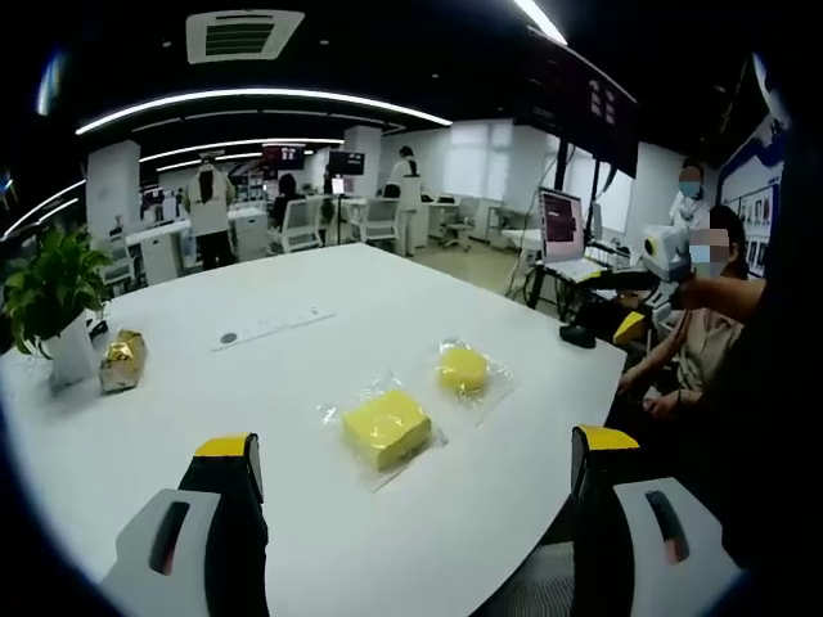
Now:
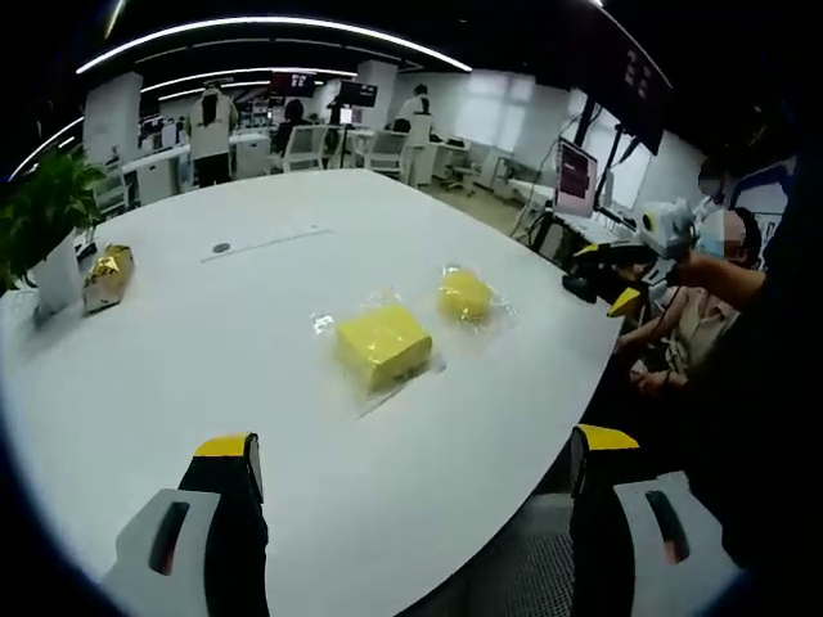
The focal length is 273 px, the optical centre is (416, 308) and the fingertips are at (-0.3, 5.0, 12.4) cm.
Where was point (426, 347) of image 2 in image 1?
[425, 428]
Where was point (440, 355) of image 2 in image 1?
[441, 431]
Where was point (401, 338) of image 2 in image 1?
[402, 423]
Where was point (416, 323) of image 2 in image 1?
[414, 406]
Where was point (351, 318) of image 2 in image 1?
[354, 408]
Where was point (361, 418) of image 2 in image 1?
[369, 495]
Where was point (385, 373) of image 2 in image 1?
[389, 455]
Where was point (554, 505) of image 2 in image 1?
[559, 553]
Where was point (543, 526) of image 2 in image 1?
[547, 573]
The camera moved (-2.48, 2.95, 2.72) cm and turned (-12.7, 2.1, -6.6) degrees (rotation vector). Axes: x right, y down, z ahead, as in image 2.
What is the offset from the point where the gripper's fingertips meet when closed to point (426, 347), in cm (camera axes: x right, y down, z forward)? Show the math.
Match in image 1: (425, 428)
Lens distortion: small
Corrected for the turn = (425, 428) rotated by (12.7, -2.1, 6.6) degrees = (405, 361)
Parallax in x = 405 - 426 = -21 px
Pixels from centre = 405 - 416 = -11 px
Depth = (focal length × move right - pixels from centre × move ahead) / parallax = (273 × (-2.48) - (-11) × 2.72) / (-21) = (-677.04 - (-29.92)) / (-21) = -647.12 / (-21) = 30.8 cm
Right of the camera = (x - centre x) × depth / focal length = (426 - 416) × 30.8 / 273 = 1.1 cm
Down from the camera = (y - centre y) × depth / focal length = (347 - 308) × 30.8 / 273 = 4.4 cm
From the fingertips = (right, down, depth) - fingertips = (1.1, 4.4, 30.8) - (-0.3, 5.0, 12.4) = (1.4, -0.6, 18.4) cm
Would the fingertips close on that exact spot? no
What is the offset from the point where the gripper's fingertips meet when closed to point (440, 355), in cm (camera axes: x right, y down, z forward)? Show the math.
Match in image 1: (441, 431)
Lens distortion: small
Corrected for the turn = (441, 431) rotated by (12.7, -2.1, 6.6) degrees = (420, 365)
Parallax in x = 420 - 440 = -20 px
Pixels from centre = 420 - 416 = 4 px
Depth = (focal length × move right - pixels from centre × move ahead) / parallax = (273 × (-2.48) - 4 × 2.72) / (-20) = (-677.04 - 10.88) / (-20) = -687.92 / (-20) = 34.4 cm
Right of the camera = (x - centre x) × depth / focal length = (440 - 416) × 34.4 / 273 = 3.0 cm
Down from the camera = (y - centre y) × depth / focal length = (355 - 308) × 34.4 / 273 = 5.9 cm
From the fingertips = (right, down, depth) - fingertips = (3.0, 5.9, 34.4) - (-0.3, 5.0, 12.4) = (3.3, 0.9, 22.0) cm
Would the fingertips close on that exact spot? no
